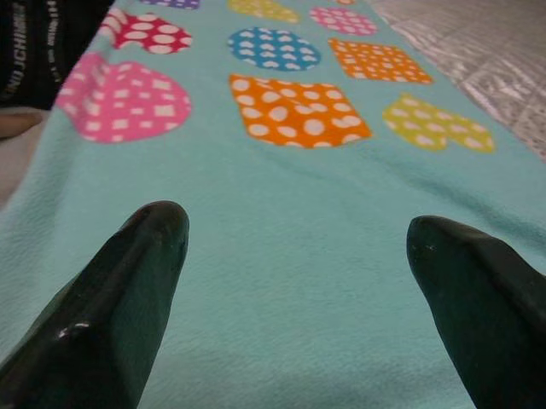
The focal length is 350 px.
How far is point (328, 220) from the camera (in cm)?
25.6
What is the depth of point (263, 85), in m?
0.395
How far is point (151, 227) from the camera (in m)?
0.080
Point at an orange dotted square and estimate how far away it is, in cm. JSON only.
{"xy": [283, 112], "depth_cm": 35.8}
